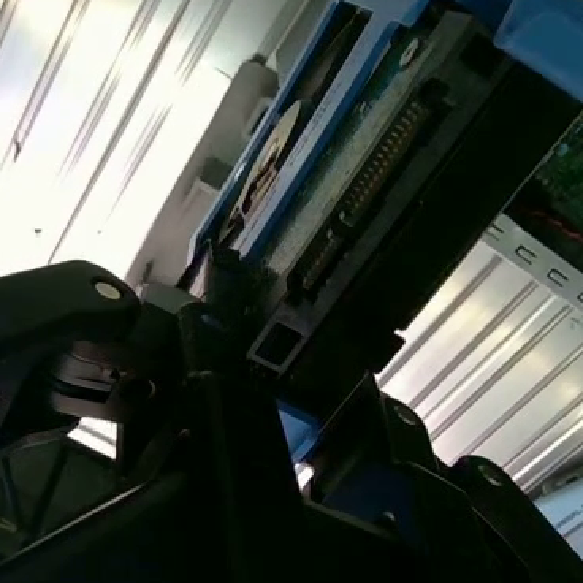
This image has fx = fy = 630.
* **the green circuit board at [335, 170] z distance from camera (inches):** 4.9
